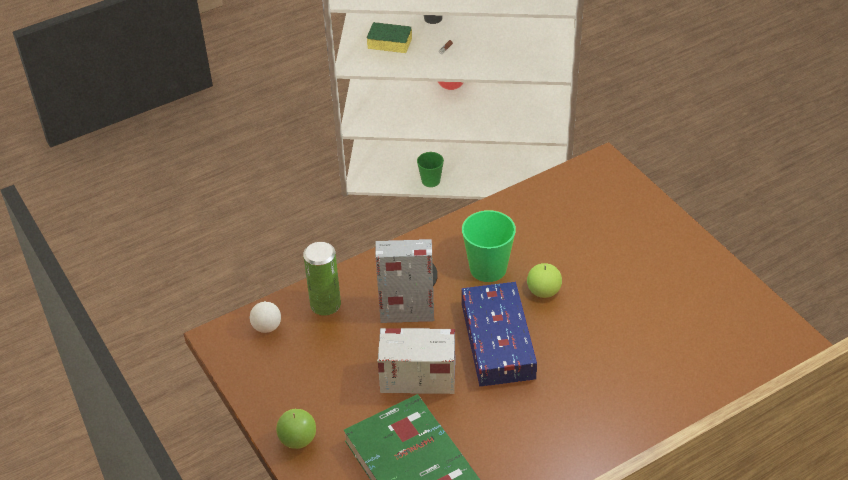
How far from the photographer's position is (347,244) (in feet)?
11.453

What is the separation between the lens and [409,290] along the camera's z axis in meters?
2.122

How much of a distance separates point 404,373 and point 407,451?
13.6 cm

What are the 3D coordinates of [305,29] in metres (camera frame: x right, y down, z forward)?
(-0.386, -0.686, 4.187)

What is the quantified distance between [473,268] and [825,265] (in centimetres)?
151.5

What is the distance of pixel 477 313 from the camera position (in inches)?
83.93

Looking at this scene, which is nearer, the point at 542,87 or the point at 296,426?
the point at 296,426

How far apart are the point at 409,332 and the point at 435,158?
1614mm

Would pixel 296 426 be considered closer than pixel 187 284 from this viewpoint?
Yes

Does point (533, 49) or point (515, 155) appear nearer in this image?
point (533, 49)

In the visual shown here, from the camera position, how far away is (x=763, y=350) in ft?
6.938

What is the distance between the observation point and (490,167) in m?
3.678

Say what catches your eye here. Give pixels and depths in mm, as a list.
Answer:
- box [405, 280]: 2105 mm
- cup [488, 244]: 2264 mm

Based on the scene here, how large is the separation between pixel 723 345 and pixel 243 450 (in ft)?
4.348

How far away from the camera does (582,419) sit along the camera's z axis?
202.7cm

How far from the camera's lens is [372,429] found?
198.7 cm

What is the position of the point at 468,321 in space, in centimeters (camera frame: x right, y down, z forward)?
(7.4, 13.5, 212.4)

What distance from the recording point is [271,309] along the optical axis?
2.143 meters
